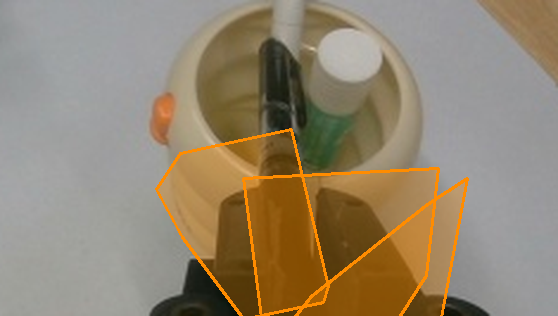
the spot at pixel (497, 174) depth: 30.8 cm.
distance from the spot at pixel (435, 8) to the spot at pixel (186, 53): 21.8 cm.
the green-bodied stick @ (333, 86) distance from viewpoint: 20.8 cm.
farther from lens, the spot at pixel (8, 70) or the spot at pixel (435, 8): The spot at pixel (435, 8).
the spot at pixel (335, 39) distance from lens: 21.1 cm.
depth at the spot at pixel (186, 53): 20.4 cm.
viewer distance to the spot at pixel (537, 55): 38.1 cm.
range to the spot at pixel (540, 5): 40.3 cm.
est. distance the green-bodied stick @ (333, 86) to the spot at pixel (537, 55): 23.8 cm.
